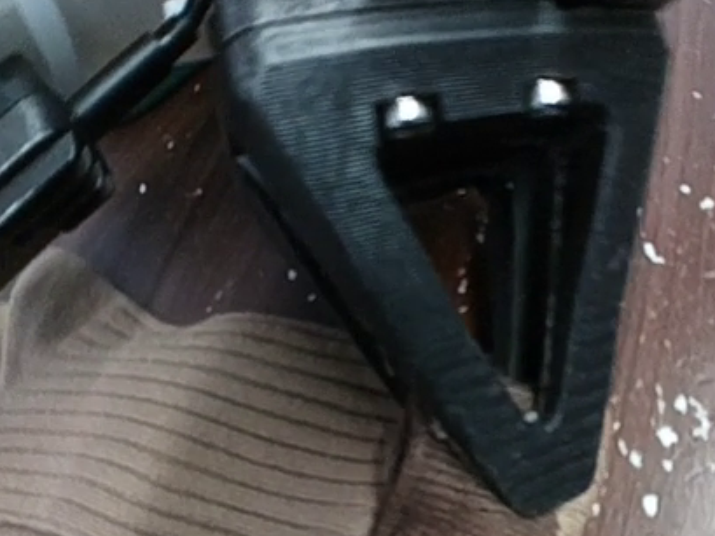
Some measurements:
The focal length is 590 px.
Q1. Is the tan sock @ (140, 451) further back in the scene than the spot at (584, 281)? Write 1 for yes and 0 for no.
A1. 1

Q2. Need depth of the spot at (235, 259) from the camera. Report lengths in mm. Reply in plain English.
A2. Around 163 mm.

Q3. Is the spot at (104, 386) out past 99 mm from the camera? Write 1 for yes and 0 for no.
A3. 1

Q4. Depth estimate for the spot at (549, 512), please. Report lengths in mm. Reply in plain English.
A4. About 84 mm.

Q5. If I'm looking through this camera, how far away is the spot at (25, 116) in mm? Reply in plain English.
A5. It's 84 mm away.

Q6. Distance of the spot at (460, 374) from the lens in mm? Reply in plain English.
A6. Around 75 mm.

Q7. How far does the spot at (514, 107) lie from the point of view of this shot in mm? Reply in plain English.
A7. Roughly 69 mm.

